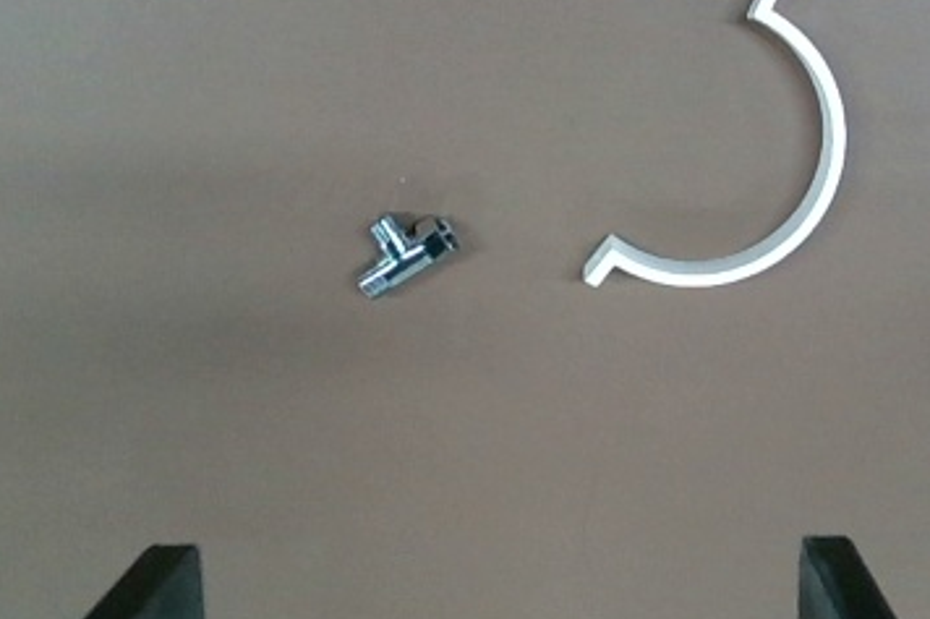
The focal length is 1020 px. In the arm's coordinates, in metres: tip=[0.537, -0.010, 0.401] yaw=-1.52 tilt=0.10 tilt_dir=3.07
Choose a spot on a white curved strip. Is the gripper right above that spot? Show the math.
White curved strip: pixel (617, 254)
Going straight down, the gripper lands at: (560, 158)
Offset right in the picture ≈ 0.031 m
Offset up in the picture ≈ -0.053 m
Picture right, in the arm's axes = (cos(yaw), sin(yaw)) = (cos(-1.52), sin(-1.52)) = (0.051, -0.999)
Picture up, in the arm's axes = (-sin(yaw), cos(yaw)) = (0.999, 0.051)
Move = offset right × picture right + offset up × picture up = 0.031 × (0.051, -0.999) + (-0.053) × (0.999, 0.051) = (-0.051, -0.034) m
Target = tip + move = (0.537, -0.010) + (-0.051, -0.034) = (0.486, -0.044) m
Length of the move = √((-0.051)² + (-0.034)²) = 0.061 m
Lined up (within 0.02 m)? 0.061 ≥ 0.02, so no
